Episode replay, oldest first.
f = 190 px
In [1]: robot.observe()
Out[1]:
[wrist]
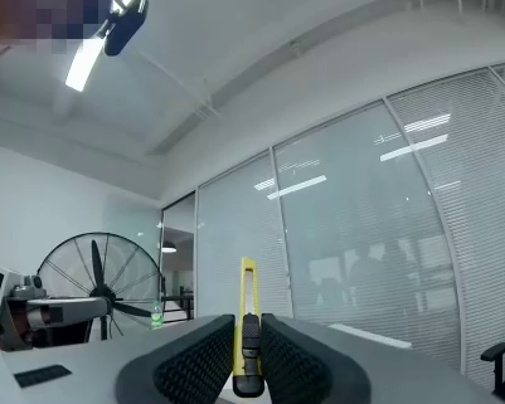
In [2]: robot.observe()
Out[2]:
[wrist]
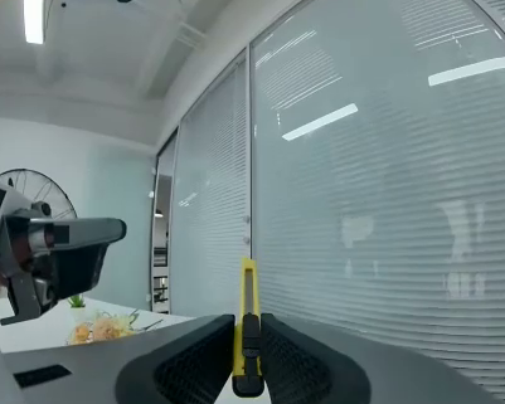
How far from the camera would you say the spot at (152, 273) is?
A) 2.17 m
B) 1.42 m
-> A)
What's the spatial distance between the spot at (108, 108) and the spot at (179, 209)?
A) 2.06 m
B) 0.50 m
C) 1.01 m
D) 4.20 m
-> A)
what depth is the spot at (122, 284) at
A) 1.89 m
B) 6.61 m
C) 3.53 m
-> A)
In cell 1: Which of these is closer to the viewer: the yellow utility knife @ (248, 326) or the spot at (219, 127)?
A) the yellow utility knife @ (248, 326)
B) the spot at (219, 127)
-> A)
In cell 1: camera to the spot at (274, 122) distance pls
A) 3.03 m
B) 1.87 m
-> B)
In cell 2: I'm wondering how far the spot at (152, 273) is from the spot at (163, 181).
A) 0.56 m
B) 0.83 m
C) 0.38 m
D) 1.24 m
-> D)
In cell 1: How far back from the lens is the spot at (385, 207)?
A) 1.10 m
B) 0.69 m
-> A)
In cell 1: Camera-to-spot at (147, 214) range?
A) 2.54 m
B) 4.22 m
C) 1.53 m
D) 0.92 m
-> A)
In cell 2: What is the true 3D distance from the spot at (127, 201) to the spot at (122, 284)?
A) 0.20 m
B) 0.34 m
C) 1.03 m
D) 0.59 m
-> C)
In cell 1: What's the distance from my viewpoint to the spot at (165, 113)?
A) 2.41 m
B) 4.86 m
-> A)
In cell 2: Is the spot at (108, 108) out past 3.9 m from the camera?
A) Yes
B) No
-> B)
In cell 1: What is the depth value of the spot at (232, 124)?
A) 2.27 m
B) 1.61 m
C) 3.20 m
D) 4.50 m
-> A)
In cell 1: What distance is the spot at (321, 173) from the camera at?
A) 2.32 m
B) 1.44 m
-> B)
